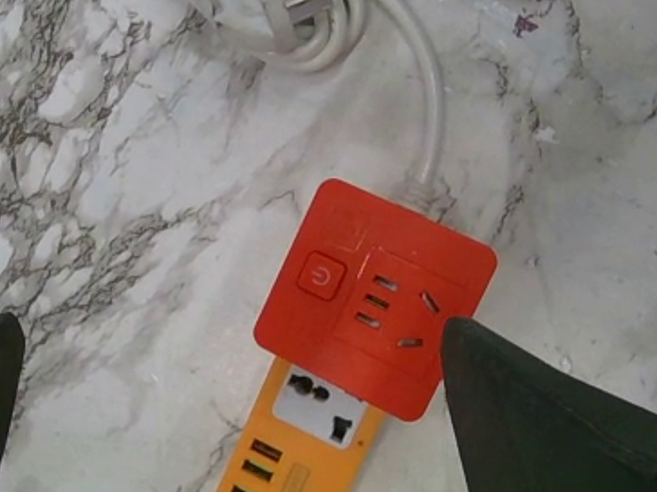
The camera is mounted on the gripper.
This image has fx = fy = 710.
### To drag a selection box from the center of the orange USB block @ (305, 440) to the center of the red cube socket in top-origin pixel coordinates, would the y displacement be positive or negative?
Negative.

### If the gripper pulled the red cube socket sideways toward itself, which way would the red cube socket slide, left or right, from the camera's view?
Left.

